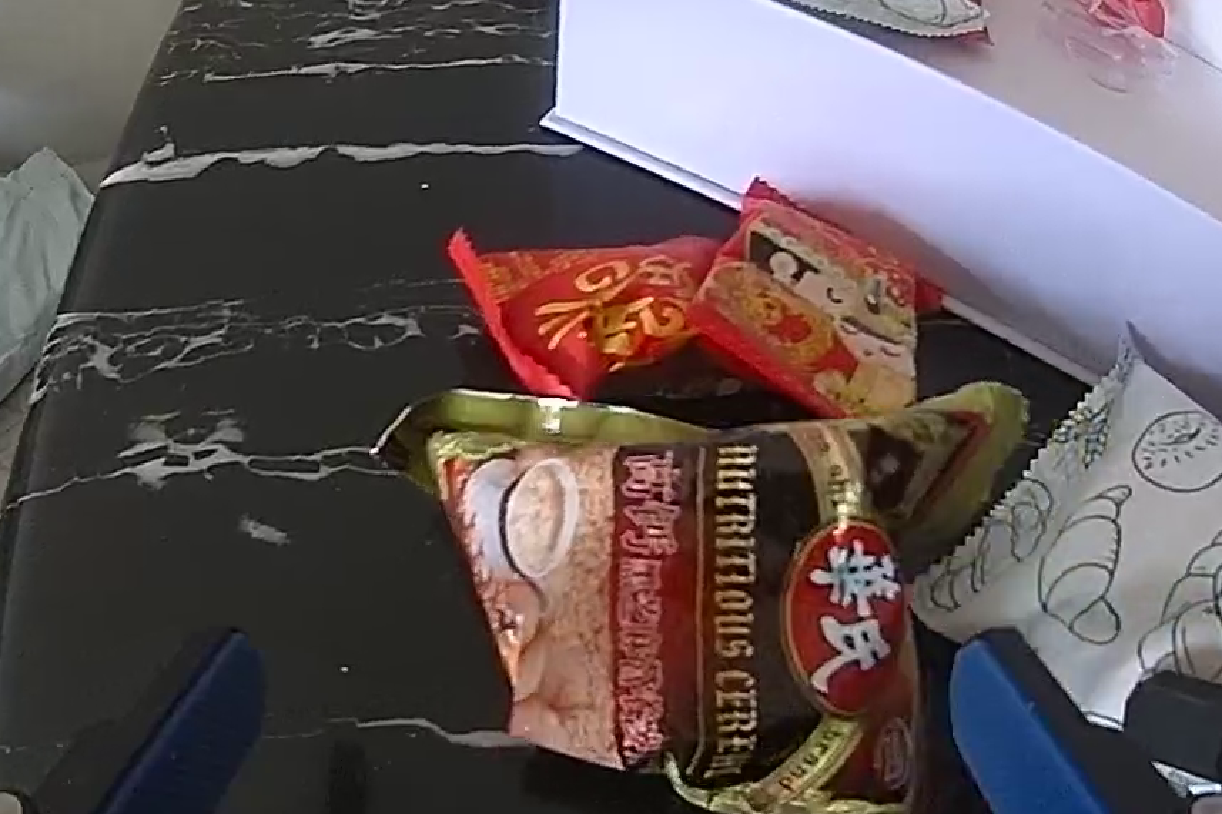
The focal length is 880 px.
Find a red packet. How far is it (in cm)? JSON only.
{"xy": [800, 307], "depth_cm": 16.2}
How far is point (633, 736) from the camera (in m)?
0.112
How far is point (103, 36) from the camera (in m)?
0.577
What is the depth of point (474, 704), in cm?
14.5
